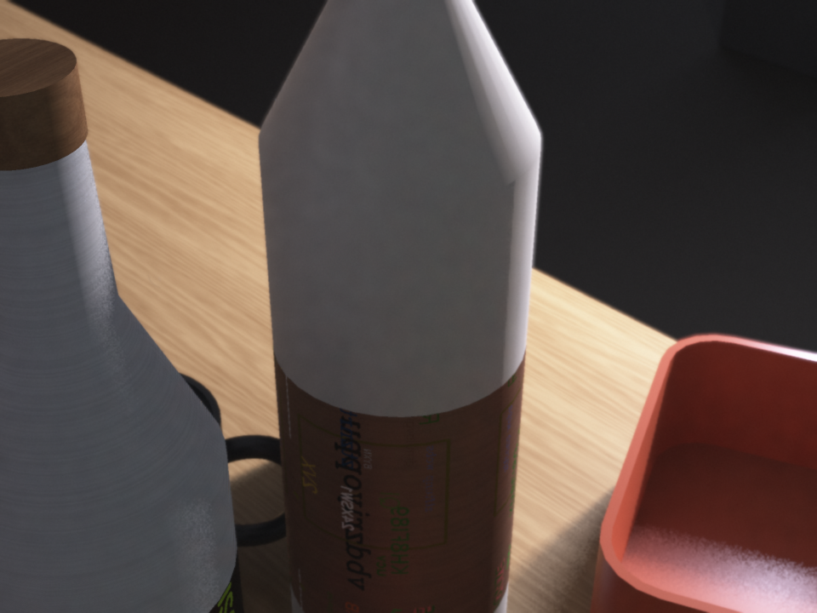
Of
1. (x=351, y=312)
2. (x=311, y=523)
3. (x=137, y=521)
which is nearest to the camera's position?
(x=137, y=521)

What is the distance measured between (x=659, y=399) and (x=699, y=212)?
5.677ft

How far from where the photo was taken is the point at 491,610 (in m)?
0.477

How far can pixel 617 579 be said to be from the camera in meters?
0.462

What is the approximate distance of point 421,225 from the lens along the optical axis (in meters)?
0.356

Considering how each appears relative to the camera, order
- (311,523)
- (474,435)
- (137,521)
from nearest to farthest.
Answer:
1. (137,521)
2. (474,435)
3. (311,523)

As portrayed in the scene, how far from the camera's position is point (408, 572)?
439 mm

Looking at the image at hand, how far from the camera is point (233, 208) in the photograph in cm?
80.3

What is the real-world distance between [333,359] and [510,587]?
0.198m

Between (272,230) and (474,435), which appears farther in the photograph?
(474,435)

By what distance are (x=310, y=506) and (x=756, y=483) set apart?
9.96 inches

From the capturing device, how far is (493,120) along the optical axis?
0.360m

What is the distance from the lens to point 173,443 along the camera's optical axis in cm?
31.2

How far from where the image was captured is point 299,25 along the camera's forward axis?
9.531 ft

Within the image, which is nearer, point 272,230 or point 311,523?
point 272,230

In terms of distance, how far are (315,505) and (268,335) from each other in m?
0.266

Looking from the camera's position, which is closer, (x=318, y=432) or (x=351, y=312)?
(x=351, y=312)

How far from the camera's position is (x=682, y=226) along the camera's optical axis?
2183 mm

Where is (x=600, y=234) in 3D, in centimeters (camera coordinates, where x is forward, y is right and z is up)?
(216.1, 33.3, 12.5)

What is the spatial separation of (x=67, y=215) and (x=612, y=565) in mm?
269

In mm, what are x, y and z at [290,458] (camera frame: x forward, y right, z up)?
(436, -41, -53)

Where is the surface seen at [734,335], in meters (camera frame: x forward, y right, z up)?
(1.925, 0.504, -0.044)

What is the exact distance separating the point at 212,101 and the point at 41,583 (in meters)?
2.346
